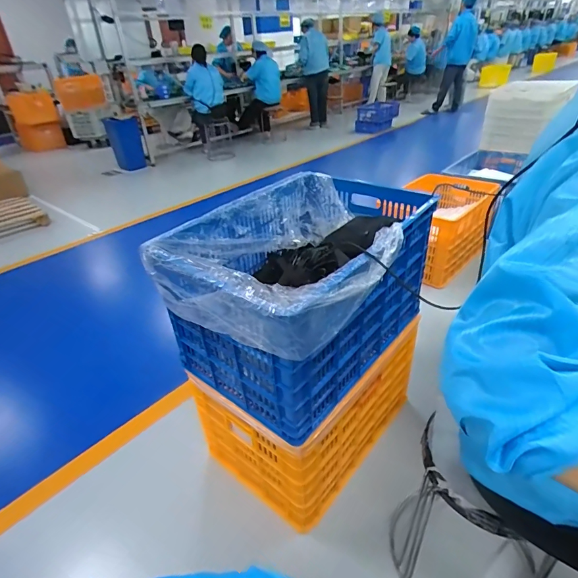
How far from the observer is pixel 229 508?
117.0 cm

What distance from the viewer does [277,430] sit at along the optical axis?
91.6 centimetres

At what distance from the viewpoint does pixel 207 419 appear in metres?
1.247

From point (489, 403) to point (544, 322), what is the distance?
9.1 centimetres

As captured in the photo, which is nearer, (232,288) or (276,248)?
(232,288)

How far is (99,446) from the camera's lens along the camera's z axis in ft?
4.337

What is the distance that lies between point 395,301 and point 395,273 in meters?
0.124

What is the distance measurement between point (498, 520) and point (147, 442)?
1.179 m

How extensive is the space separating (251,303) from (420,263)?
2.120 ft

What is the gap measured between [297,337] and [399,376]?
2.354 feet

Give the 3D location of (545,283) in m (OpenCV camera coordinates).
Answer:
(0.235, -0.005, 0.351)

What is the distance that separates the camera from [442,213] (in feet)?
7.558

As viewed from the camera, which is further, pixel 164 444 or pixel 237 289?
pixel 164 444

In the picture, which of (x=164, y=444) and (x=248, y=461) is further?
(x=164, y=444)

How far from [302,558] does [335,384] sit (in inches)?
20.87

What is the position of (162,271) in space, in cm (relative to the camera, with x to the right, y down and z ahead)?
(-29.4, -4.1, 89.5)

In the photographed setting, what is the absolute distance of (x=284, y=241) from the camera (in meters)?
1.226

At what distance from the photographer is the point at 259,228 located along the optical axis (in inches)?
46.10

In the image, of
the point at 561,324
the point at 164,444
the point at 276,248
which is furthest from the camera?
the point at 164,444

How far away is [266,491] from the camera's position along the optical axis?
44.59 inches

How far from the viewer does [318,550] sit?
1.079m

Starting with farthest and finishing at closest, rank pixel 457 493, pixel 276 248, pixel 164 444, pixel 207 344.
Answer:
1. pixel 164 444
2. pixel 276 248
3. pixel 207 344
4. pixel 457 493

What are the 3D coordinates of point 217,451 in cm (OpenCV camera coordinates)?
(-22.7, 51.6, 121.9)
